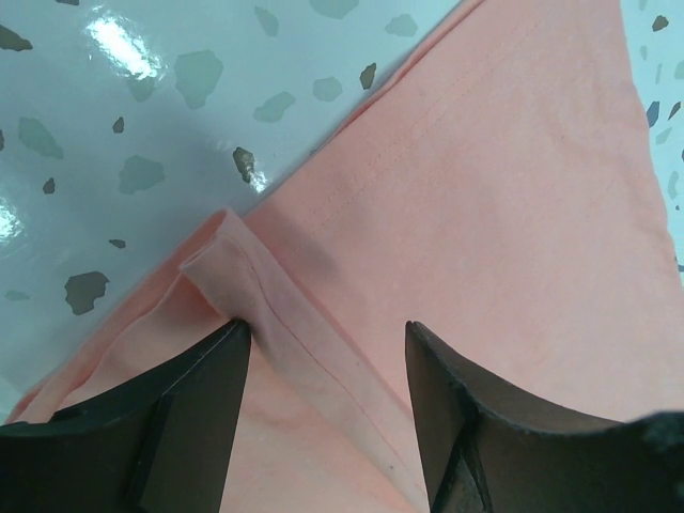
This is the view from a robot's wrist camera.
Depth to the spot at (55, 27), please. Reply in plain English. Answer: It's 4.8 in away.
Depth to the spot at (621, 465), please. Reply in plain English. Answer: It's 1.5 in away.
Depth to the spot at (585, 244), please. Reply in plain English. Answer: It's 9.8 in away.
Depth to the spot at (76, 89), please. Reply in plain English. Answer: It's 5.0 in away.
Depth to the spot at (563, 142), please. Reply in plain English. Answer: It's 8.5 in away.
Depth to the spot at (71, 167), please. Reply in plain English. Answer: It's 5.2 in away.
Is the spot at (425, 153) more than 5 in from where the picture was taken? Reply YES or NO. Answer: YES
